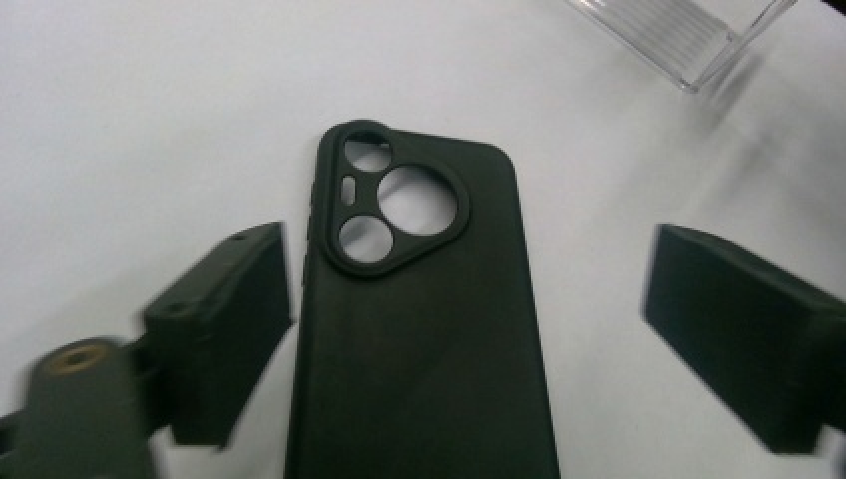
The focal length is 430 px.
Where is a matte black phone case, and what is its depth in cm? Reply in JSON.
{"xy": [422, 404], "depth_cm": 12.5}
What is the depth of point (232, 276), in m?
0.073
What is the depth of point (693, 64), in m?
0.261
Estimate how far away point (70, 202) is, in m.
0.136
